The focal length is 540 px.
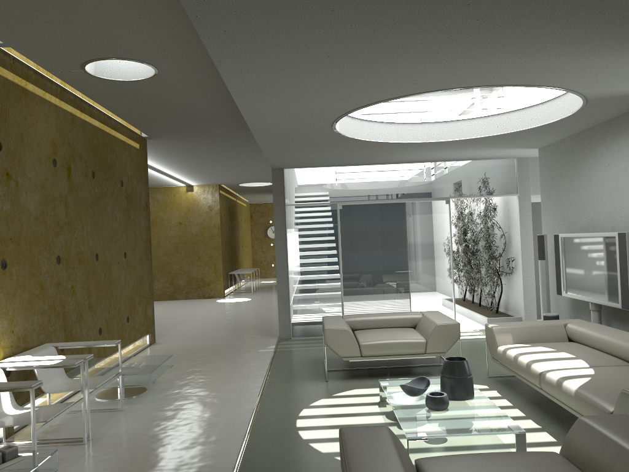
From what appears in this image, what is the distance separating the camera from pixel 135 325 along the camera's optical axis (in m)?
7.89

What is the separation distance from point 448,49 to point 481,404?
2.64 meters

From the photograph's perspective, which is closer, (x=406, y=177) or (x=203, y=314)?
(x=406, y=177)

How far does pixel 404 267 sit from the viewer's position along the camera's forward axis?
8.60m

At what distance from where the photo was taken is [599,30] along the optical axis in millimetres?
3256

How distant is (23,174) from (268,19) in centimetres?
325

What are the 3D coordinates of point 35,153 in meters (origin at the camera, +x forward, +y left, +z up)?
(5.23, 2.67, 0.79)

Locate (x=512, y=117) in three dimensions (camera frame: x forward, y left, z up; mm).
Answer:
(6378, -2319, 1384)

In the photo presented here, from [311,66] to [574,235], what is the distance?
4.28 m

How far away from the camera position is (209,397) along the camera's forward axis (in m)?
5.49

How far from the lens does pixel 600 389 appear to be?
3.69 meters

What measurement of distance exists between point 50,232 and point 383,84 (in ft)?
11.8

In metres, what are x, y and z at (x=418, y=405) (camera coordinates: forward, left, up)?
(4.25, -0.81, -1.33)

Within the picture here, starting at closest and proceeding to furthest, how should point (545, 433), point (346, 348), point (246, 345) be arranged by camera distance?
point (545, 433)
point (346, 348)
point (246, 345)

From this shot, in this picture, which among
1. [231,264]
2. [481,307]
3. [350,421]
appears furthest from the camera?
[231,264]

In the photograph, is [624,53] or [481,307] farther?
[481,307]

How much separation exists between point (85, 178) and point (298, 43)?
4075 millimetres

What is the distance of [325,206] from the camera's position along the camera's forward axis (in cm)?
864

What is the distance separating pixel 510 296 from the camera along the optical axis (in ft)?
30.3

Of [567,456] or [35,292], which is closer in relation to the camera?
[567,456]

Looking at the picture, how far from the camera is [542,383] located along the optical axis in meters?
4.29

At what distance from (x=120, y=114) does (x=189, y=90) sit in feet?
4.73

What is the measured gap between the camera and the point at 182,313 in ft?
41.0
